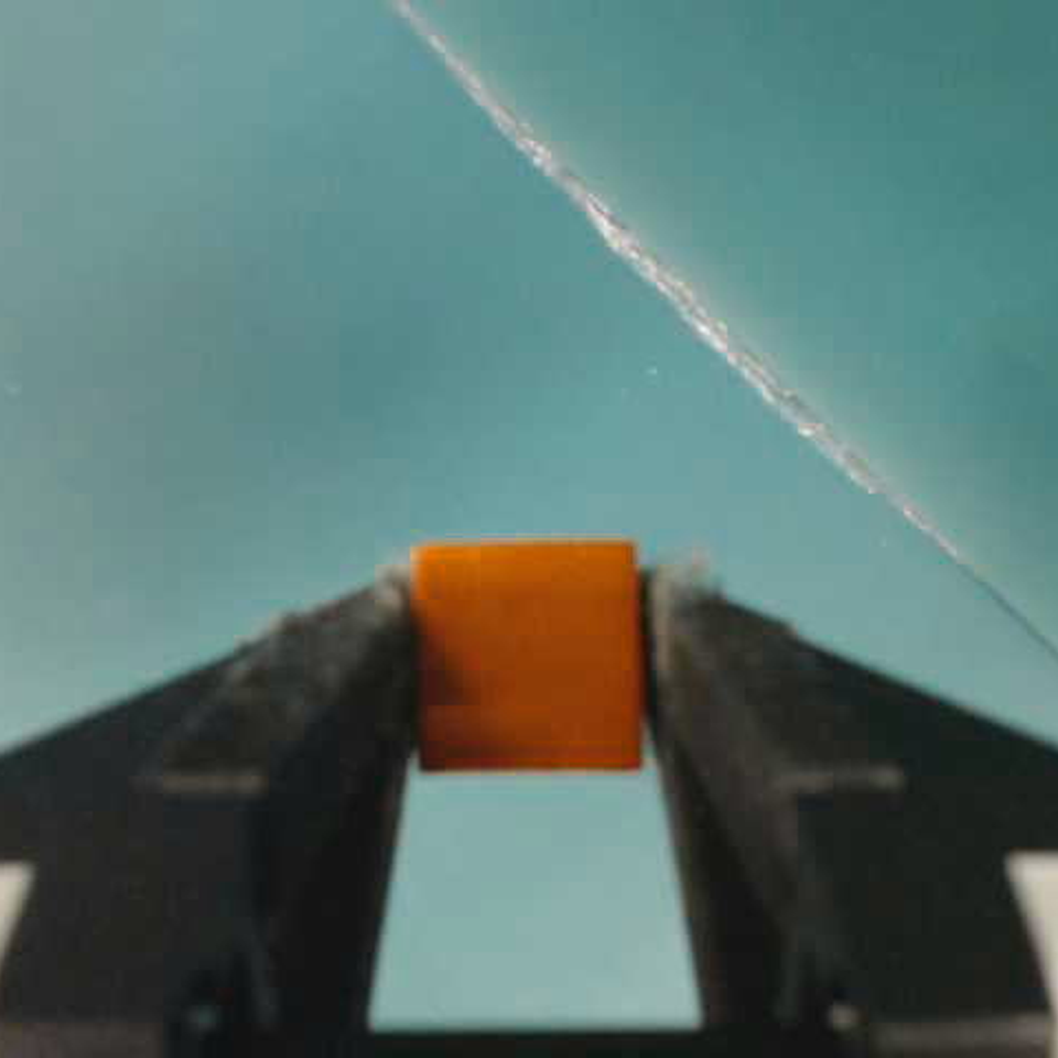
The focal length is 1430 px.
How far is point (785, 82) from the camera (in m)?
0.293
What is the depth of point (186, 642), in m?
0.309
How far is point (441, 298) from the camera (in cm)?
31.3
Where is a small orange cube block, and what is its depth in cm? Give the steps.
Pixel: (530, 627)
Edge pixels: (526, 542), (530, 767)
Apparent size = √((530 - 526)² + (767 - 542)²) = 225 px
Real size ≈ 2.2 cm
Distance from the camera = focal length · real size / apparent size = 1430 · 2.2 / 225 = 14.0 cm
